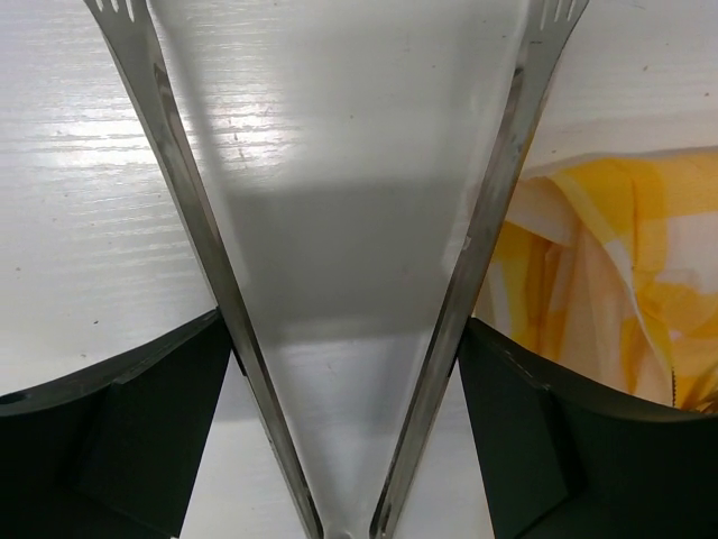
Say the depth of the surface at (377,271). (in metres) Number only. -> 0.15
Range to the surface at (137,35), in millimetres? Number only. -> 120
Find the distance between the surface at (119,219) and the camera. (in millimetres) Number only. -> 137
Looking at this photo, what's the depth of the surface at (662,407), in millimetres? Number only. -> 74
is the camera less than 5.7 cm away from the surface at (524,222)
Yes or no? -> No
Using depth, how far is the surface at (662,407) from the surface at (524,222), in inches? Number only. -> 3
